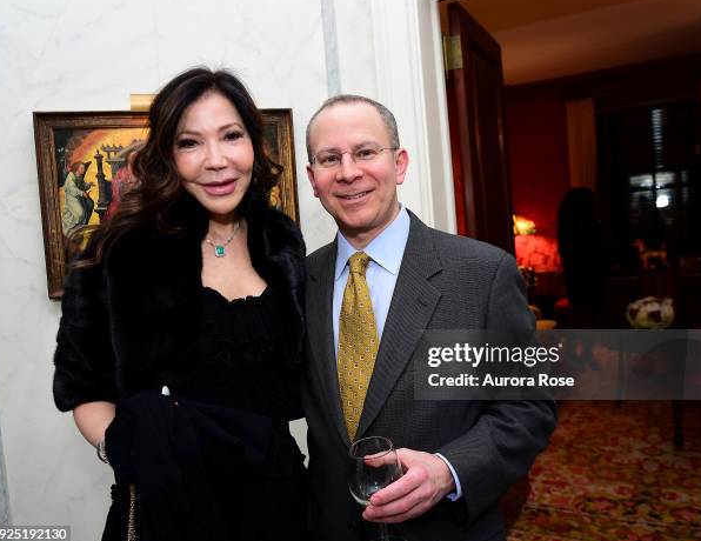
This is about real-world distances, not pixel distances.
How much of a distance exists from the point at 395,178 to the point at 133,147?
120 cm

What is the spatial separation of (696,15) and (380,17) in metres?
5.99

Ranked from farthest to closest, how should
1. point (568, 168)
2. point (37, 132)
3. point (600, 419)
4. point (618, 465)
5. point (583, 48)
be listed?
point (568, 168) > point (583, 48) > point (600, 419) > point (618, 465) > point (37, 132)

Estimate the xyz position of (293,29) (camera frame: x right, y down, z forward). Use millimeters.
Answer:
(-235, -993, 2651)

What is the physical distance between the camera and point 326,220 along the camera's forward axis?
2.70m

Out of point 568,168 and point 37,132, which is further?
point 568,168

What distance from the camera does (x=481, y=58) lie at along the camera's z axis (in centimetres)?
321

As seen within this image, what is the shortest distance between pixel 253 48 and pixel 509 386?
178 cm

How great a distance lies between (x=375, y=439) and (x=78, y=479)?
179 centimetres

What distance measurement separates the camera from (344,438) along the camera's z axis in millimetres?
1469

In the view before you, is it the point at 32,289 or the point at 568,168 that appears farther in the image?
the point at 568,168

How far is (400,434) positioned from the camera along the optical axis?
145 centimetres

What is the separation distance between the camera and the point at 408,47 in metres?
2.56

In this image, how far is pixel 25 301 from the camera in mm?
2445

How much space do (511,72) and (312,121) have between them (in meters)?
8.04

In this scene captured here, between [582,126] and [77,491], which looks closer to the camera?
[77,491]

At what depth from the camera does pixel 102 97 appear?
2475mm

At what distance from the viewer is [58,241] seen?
2399mm

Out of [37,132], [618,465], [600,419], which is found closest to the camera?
[37,132]

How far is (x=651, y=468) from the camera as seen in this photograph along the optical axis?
4.22m

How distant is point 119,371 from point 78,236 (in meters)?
1.07

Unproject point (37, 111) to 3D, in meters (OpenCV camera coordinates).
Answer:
(-1.17, -0.60, 2.40)

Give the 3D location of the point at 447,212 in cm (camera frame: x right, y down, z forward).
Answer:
(41, -25, 271)
